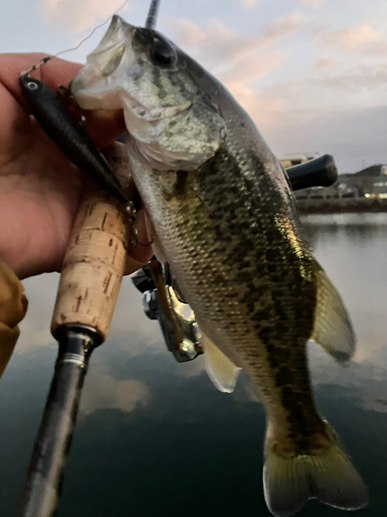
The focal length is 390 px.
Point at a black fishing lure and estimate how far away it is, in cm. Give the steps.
Position in the image: (69, 134)
Edges: (21, 75), (125, 203)
Apparent span = √((125 − 21)² + (203 − 75)²) = 165 px
True span ≈ 6.2 cm
Depth = focal length × true span / apparent span = 390 × 6.2 / 165 = 14.7 cm
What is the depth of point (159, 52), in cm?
16.2
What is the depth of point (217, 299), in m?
0.16
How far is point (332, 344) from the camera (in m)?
0.16
